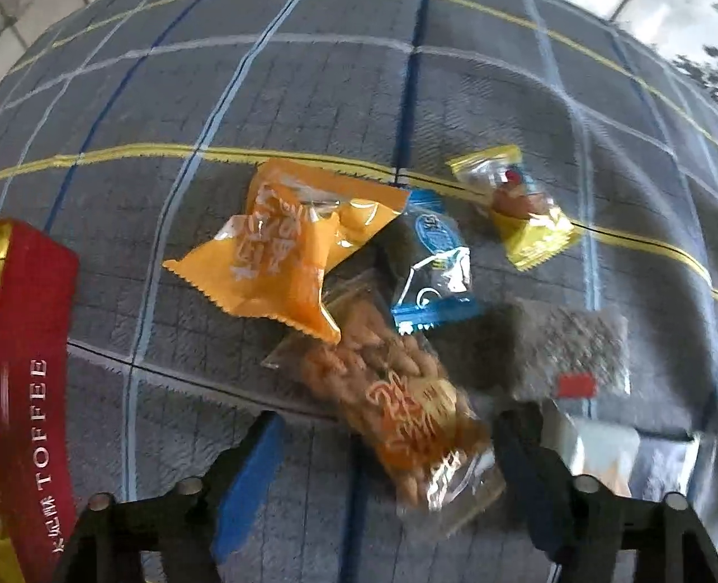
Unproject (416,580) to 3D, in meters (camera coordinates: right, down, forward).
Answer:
(0.021, 0.118, 0.103)

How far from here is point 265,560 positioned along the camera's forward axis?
104mm

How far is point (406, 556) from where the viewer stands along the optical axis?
0.349 ft

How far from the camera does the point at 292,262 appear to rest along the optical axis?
0.108 m

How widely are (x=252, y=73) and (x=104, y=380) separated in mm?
183

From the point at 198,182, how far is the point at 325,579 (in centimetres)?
18.5

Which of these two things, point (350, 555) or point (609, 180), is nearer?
point (350, 555)

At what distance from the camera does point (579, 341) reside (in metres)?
0.106

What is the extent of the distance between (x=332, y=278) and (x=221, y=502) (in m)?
0.090

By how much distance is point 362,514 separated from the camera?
11.1cm

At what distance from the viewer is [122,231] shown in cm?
14.1

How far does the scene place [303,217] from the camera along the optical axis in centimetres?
10.8

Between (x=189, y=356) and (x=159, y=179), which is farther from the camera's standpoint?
(x=159, y=179)

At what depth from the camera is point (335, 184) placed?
0.404ft

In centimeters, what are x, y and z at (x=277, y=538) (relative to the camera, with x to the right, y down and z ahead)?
(-3.5, 9.6, 10.7)

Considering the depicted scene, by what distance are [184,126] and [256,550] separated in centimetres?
21.1

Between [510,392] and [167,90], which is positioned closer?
[510,392]

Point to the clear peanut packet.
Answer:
(392, 393)
